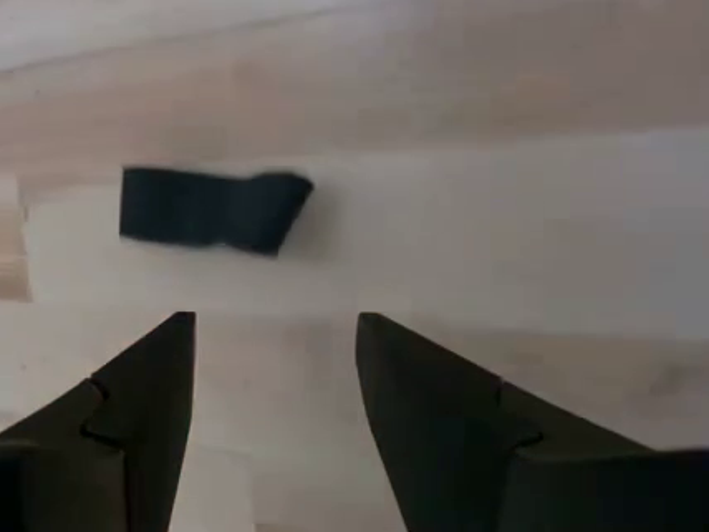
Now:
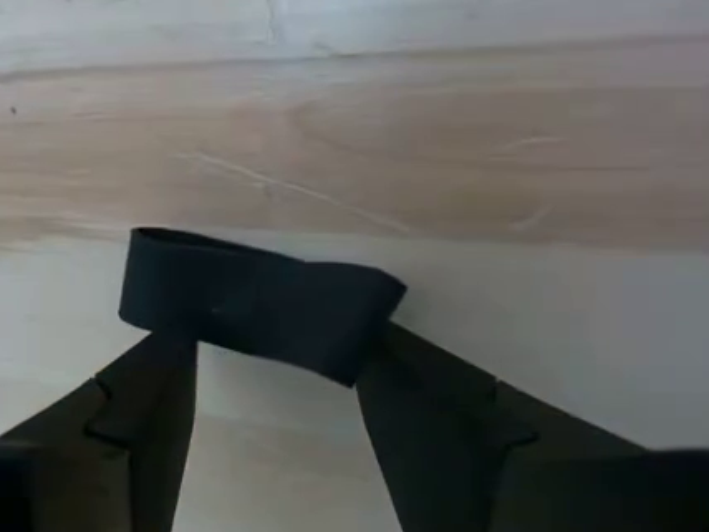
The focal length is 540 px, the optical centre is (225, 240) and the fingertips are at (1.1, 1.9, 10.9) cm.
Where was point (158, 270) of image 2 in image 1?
[146, 196]
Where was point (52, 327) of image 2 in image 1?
[76, 257]
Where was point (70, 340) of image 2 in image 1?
[90, 265]
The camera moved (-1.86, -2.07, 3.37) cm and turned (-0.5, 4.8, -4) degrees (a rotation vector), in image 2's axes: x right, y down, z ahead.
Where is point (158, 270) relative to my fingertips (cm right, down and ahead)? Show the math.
Same point in image 1: (146, 196)
Lens distortion: small
Without the rotation = (146, 196) rotated by (0.5, -4.8, 4) degrees = (103, 183)
Parallax in y = 183 - 270 = -87 px
Pixels from centre = 183 - 240 = -57 px
Depth = (focal length * move down - pixels from centre * move ahead) / parallax = (540 * (-2.07) - (-57) * 3.37) / (-87) = (-1117.8 - (-192.09)) / (-87) = -925.71 / (-87) = 10.6 cm
Right of the camera = (x - centre x) * depth / focal length = (158 - 225) * 10.6 / 540 = -1.3 cm
Down from the camera = (y - centre y) * depth / focal length = (270 - 240) * 10.6 / 540 = 0.6 cm
Offset = (right, down, depth) - fingertips = (-1.3, 0.6, 10.6) - (1.1, 1.9, 10.9) = (-2.4, -1.3, -0.3) cm
Would closing now pinch that exact spot? maybe
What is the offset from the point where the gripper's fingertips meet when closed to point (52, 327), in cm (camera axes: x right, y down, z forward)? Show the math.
Same point in image 1: (76, 257)
Lens distortion: small
Without the rotation = (76, 257) rotated by (0.5, -4.8, 4) degrees = (25, 240)
Parallax in y = 240 - 327 = -87 px
Pixels from centre = 240 - 240 = 0 px
Depth = (focal length * move down - pixels from centre * move ahead) / parallax = (540 * (-2.07) - 0 * 3.37) / (-87) = (-1117.8 - 0) / (-87) = -1117.8 / (-87) = 12.8 cm
Right of the camera = (x - centre x) * depth / focal length = (52 - 225) * 12.8 / 540 = -4.1 cm
Down from the camera = (y - centre y) * depth / focal length = (327 - 240) * 12.8 / 540 = 2.1 cm
Offset = (right, down, depth) - fingertips = (-4.1, 2.1, 12.8) - (1.1, 1.9, 10.9) = (-5.2, 0.2, 1.9) cm
Would closing now pinch that exact spot? no
